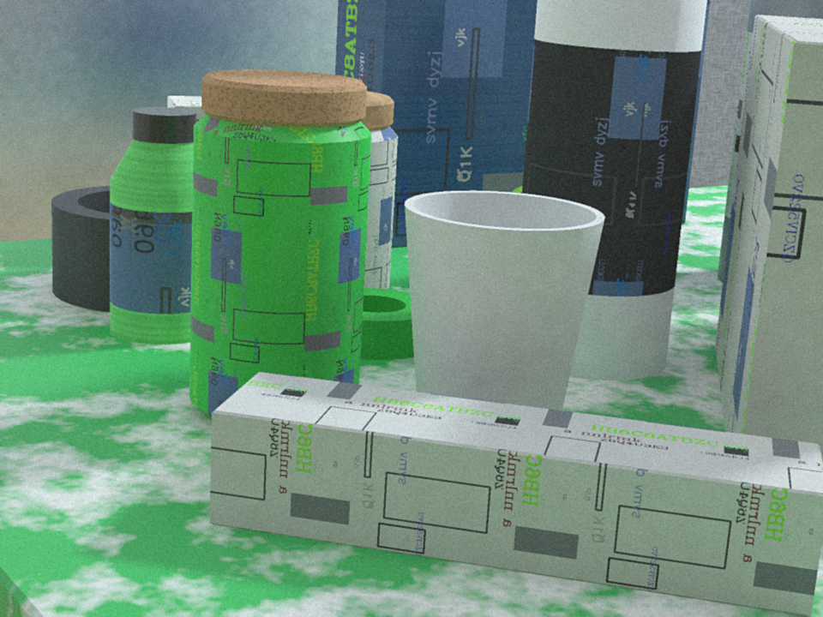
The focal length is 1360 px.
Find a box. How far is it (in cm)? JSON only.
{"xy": [523, 489], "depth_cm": 42.0}
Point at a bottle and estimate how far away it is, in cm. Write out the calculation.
Position in the image: (153, 230)
Endpoints: (147, 344), (154, 107)
Apparent span = √((154 − 147)² + (344 − 107)²) = 237 px
Actual span ≈ 11.0 cm
Depth = focal length × actual span ÷ apparent span = 1360 × 11.0 ÷ 237 = 63.1 cm
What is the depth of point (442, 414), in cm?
44.7
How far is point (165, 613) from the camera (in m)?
0.389
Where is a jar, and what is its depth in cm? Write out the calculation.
Position in the image: (277, 230)
Endpoints: (192, 243), (365, 246)
Apparent span = √((365 − 192)² + (246 − 243)²) = 173 px
Actual span ≈ 6.7 cm
Depth = focal length × actual span ÷ apparent span = 1360 × 6.7 ÷ 173 = 52.7 cm
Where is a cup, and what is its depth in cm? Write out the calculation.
Position in the image: (498, 293)
Endpoints: (409, 285), (584, 307)
Apparent span = √((584 − 409)² + (307 − 285)²) = 176 px
Actual span ≈ 6.5 cm
Depth = focal length × actual span ÷ apparent span = 1360 × 6.5 ÷ 176 = 50.2 cm
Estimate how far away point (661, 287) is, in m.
0.625
